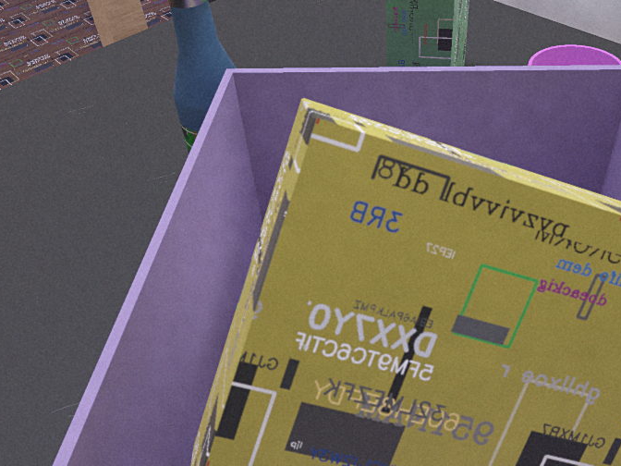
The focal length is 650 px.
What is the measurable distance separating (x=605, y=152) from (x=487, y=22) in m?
0.434

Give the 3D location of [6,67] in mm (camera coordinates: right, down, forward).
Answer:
(-1098, -597, 2391)

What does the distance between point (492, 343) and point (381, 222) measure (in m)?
0.064

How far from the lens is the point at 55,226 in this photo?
2.124ft

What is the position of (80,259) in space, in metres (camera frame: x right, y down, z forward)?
(-0.212, 0.024, 0.609)

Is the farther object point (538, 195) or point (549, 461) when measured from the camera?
point (549, 461)

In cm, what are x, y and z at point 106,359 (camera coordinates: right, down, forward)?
(-9.6, 5.9, 30.9)

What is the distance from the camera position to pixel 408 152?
0.703 ft

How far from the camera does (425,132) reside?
1.660 ft

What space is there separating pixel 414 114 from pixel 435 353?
0.963ft

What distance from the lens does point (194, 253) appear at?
41.9cm

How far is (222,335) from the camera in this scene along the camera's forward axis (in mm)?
483

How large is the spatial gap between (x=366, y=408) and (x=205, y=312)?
222 mm

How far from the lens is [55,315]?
562 mm

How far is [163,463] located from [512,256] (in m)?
0.247

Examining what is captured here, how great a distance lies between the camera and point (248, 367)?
0.764ft

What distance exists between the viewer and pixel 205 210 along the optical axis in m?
0.438

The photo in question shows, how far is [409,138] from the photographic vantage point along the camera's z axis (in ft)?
0.816

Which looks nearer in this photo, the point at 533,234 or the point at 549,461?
the point at 533,234

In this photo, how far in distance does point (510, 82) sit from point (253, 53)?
0.474 meters

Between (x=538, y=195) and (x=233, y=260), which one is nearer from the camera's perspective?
(x=538, y=195)

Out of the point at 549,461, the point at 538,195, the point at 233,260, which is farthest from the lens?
the point at 233,260

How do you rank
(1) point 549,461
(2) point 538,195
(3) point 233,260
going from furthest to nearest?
(3) point 233,260 → (1) point 549,461 → (2) point 538,195
